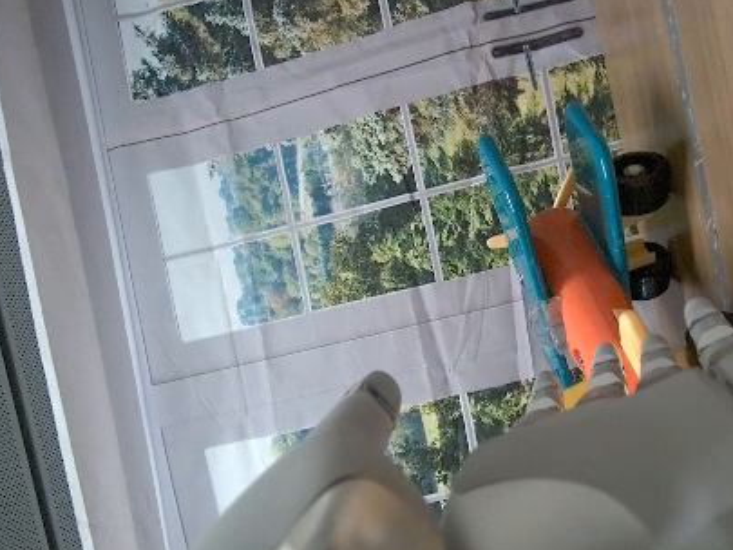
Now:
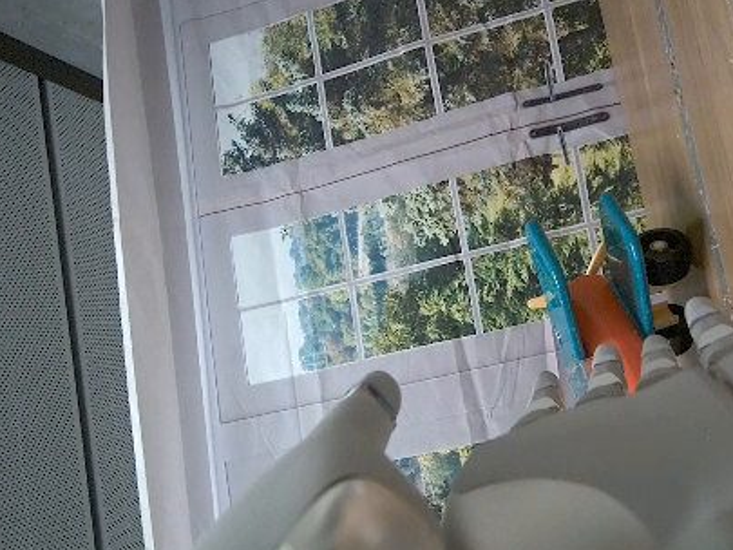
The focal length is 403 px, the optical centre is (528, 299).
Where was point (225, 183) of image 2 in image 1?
[137, 110]
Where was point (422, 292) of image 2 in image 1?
[374, 236]
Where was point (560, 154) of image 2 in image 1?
[526, 77]
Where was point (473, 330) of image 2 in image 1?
[432, 277]
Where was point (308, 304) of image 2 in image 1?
[244, 251]
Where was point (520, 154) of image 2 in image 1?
[481, 77]
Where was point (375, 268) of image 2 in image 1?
[319, 210]
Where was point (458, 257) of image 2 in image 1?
[414, 197]
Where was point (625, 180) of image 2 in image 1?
[599, 107]
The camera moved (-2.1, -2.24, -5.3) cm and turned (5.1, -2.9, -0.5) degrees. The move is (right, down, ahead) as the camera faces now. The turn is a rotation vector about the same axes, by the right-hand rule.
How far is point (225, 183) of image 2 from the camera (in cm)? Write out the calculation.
In image 1: (137, 110)
Lens distortion: small, but non-square pixels can throw off triangulation
Estimated depth ≈ 70.4 cm
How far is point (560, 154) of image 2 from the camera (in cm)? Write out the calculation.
In image 1: (526, 77)
Lens distortion: small, but non-square pixels can throw off triangulation
Estimated depth ≈ 62.9 cm
